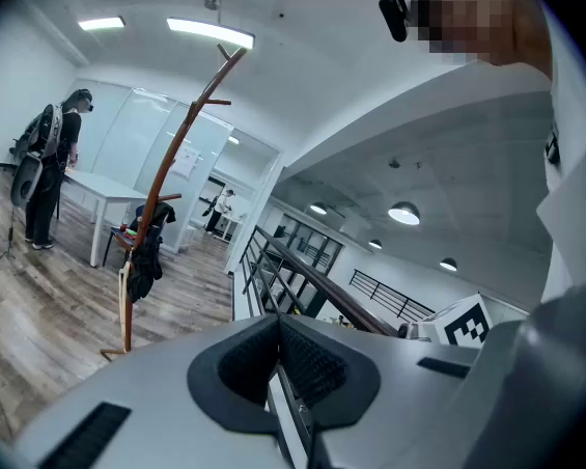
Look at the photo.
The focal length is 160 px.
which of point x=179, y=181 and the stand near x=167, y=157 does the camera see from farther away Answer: point x=179, y=181
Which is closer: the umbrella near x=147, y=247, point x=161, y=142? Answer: the umbrella near x=147, y=247
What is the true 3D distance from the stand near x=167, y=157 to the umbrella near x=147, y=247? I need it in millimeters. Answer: 357 mm
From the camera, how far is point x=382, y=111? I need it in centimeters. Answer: 92.6 cm
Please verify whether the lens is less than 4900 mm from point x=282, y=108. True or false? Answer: true
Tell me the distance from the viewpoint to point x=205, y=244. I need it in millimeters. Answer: 3832 mm
